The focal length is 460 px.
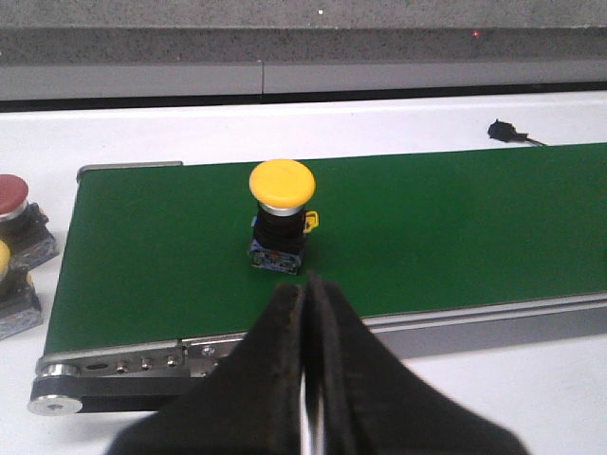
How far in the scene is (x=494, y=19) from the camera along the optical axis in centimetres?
52.0

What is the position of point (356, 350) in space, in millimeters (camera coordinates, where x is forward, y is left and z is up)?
(82, -9, -25)

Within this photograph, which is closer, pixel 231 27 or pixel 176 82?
pixel 231 27

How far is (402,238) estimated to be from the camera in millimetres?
341

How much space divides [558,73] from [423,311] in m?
0.446

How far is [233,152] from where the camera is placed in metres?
0.487

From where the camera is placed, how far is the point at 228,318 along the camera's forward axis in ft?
0.944

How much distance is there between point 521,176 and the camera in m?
0.393

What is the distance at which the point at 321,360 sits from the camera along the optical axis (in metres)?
0.090

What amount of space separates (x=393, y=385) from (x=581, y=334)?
369 mm

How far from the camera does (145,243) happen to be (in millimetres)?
320

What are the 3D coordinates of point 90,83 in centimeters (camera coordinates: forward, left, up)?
(49.9, 22.7, 13.0)

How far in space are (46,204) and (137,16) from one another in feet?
0.662

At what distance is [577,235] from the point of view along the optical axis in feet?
1.160

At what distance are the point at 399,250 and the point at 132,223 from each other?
0.628 ft

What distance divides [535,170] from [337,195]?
0.578 ft

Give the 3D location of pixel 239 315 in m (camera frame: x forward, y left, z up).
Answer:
(0.290, 0.040, -0.068)

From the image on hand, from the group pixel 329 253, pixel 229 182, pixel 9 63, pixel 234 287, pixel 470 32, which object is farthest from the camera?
pixel 470 32

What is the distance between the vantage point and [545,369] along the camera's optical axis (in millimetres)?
354

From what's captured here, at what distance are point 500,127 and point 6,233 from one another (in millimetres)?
491

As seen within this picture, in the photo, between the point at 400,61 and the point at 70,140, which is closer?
the point at 70,140

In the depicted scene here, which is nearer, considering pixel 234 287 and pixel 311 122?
pixel 234 287

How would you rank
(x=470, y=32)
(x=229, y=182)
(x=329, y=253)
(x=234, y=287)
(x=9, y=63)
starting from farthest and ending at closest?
(x=470, y=32) → (x=9, y=63) → (x=229, y=182) → (x=329, y=253) → (x=234, y=287)
